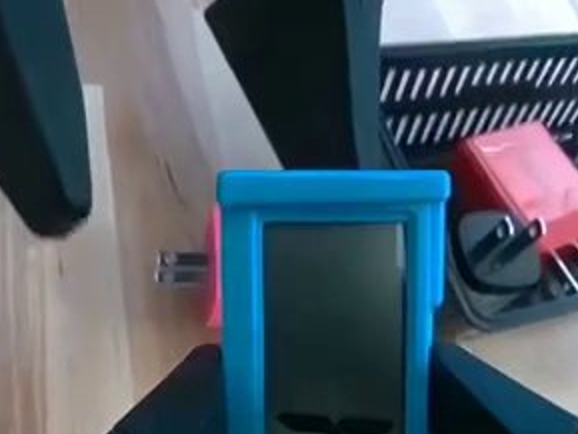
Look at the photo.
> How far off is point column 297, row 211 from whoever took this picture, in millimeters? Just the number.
92
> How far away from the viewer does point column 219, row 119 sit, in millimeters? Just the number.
279
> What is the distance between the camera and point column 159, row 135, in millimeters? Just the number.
267
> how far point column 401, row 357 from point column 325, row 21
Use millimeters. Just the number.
73
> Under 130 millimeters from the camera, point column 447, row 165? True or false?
false
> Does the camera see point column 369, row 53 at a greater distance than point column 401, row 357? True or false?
true
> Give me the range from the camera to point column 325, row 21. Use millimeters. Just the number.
134
